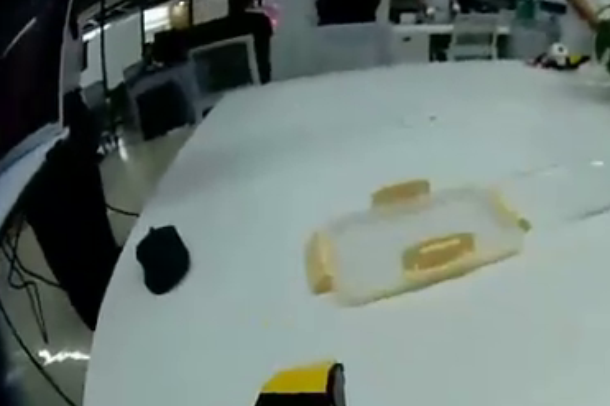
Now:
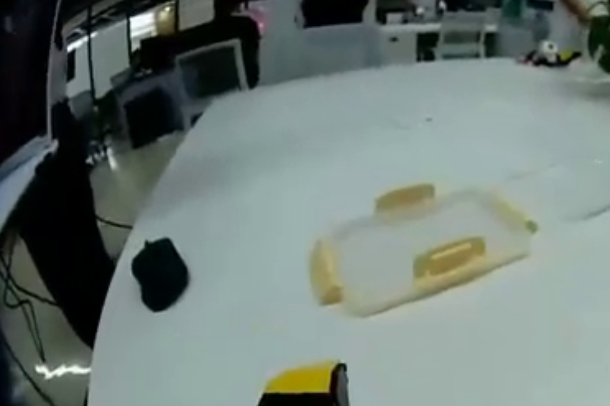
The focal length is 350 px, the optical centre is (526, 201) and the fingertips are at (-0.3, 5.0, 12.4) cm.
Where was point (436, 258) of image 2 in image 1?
[425, 252]
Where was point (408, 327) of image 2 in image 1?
[396, 319]
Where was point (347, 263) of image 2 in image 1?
[342, 256]
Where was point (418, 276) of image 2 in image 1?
[407, 269]
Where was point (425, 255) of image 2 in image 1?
[413, 248]
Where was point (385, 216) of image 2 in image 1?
[381, 210]
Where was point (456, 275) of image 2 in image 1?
[446, 269]
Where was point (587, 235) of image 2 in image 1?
[586, 235]
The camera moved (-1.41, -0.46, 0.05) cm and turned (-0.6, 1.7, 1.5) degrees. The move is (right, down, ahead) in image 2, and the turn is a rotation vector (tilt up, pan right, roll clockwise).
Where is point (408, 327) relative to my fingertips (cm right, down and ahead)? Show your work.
Match in image 1: (396, 319)
Lens distortion: too large to triangulate
Depth ≈ 22.3 cm
Right of the camera ≈ -8.2 cm
Down from the camera ≈ 8.8 cm
Offset = (right, down, depth) - fingertips = (-8.2, 8.8, 22.3) - (-0.3, 5.0, 12.4) = (-7.9, 3.8, 9.9) cm
Between the fingers? no
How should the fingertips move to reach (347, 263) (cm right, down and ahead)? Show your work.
Match in image 1: (342, 256)
Lens distortion: too large to triangulate
Depth ≈ 26.5 cm
Right of the camera ≈ -15.1 cm
Down from the camera ≈ 5.3 cm
Offset = (right, down, depth) - fingertips = (-15.1, 5.3, 26.5) - (-0.3, 5.0, 12.4) = (-14.8, 0.3, 14.1) cm
Between the fingers? no
